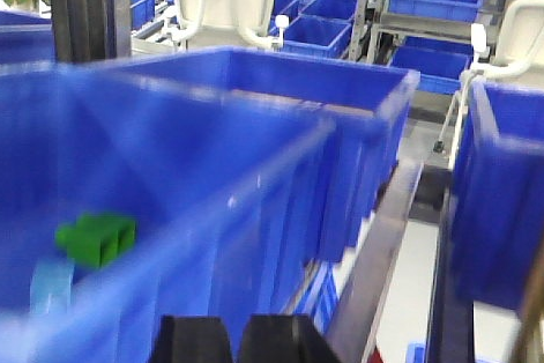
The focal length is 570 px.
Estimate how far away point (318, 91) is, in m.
0.974
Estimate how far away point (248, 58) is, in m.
0.999
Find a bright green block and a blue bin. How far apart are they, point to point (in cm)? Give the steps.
Bright green block: pixel (96, 238), depth ≈ 53.8 cm
Blue bin: pixel (496, 202), depth ≈ 53.8 cm
Gap across the image ≈ 37.6 cm
Depth gap = 53.8 - 53.8 = 0.0 cm
Total distance = sqrt(gap across the image^2 + depth gap^2) = sqrt(37.6^2 + 0.0^2) = 37.6 cm
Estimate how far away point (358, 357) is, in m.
0.454
